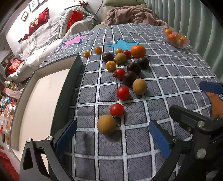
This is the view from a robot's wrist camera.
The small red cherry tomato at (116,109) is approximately 21 mm in width.
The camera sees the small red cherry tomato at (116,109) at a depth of 117 mm.
